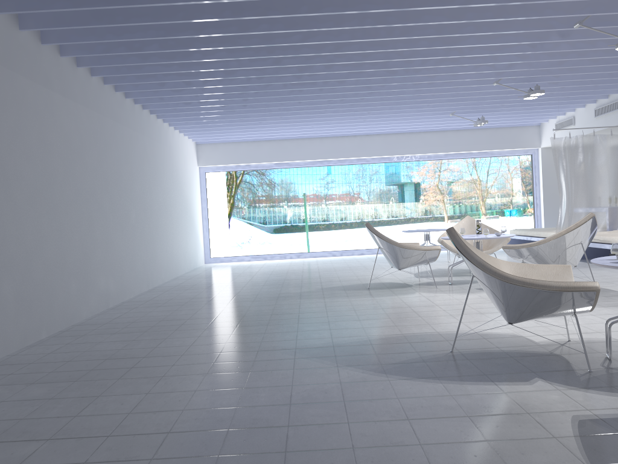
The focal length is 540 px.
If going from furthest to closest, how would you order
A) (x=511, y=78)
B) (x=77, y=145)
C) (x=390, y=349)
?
(x=511, y=78), (x=77, y=145), (x=390, y=349)

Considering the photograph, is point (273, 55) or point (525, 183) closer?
point (273, 55)

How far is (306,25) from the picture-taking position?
4.56 m

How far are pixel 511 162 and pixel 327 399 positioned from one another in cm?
1145

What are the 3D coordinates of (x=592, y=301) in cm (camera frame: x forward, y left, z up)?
(268, -142, -35)

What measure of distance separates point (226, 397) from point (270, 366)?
55cm

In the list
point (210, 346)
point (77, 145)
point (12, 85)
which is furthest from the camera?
point (77, 145)

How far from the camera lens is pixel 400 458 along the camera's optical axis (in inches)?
74.1

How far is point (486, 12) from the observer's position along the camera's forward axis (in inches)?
179

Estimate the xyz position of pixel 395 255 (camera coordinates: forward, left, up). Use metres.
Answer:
(5.93, -0.95, -0.26)

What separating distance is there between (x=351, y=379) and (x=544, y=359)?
110 centimetres

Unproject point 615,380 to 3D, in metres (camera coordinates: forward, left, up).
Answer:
(2.58, -1.48, -0.71)

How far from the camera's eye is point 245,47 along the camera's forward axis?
526 cm

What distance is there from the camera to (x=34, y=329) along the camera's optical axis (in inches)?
165

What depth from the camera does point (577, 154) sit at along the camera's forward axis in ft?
26.6

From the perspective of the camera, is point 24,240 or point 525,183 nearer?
point 24,240

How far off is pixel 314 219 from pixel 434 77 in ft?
21.1

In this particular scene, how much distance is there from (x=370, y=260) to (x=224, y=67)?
17.1ft

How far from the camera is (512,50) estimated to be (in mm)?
5609

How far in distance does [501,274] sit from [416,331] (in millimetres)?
1184

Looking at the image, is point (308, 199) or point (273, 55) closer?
point (273, 55)

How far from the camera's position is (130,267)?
6.51m

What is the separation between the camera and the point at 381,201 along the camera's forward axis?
12701 mm
